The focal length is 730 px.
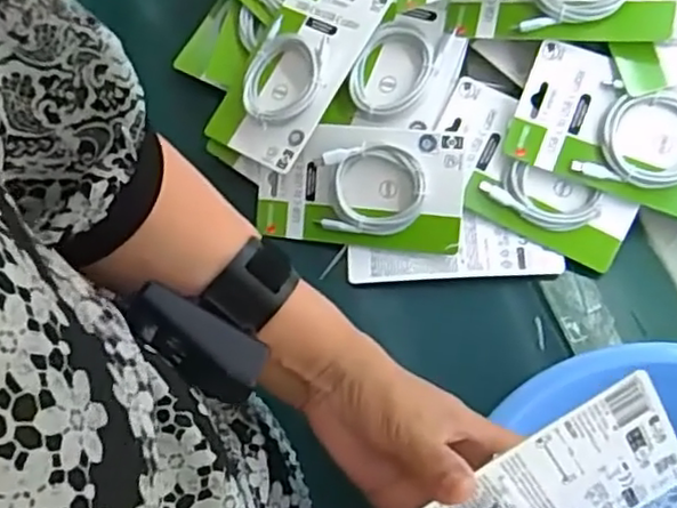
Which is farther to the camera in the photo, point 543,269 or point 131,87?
point 543,269

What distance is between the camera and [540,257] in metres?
0.612

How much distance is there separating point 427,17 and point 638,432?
1.347 ft

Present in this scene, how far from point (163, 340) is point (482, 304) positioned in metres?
0.342

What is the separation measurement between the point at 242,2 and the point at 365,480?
18.42 inches

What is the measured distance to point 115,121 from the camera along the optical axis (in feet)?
1.105

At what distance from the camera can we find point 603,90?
58.5cm

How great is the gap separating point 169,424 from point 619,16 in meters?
0.469

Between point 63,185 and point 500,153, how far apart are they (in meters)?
0.380

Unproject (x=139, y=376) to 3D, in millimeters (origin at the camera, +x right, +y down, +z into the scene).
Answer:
(-69, 42, 255)

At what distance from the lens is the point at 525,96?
0.602m

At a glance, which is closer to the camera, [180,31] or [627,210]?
[627,210]

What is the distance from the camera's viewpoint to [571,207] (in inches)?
23.89

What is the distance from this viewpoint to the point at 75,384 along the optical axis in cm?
20.8

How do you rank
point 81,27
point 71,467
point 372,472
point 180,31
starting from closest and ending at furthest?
point 71,467 → point 81,27 → point 372,472 → point 180,31

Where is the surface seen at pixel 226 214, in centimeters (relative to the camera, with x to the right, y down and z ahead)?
(-6.0, -2.1, 39.0)

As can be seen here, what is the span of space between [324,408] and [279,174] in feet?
0.962

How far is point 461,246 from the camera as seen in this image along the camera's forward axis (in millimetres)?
619

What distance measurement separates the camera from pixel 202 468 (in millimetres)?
290

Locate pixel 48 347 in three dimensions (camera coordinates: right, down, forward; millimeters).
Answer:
(-79, 26, 202)

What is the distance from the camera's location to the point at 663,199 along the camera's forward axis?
58.2 cm

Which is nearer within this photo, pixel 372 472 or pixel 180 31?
pixel 372 472

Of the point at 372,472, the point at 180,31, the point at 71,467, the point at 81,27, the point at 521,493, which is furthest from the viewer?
the point at 180,31
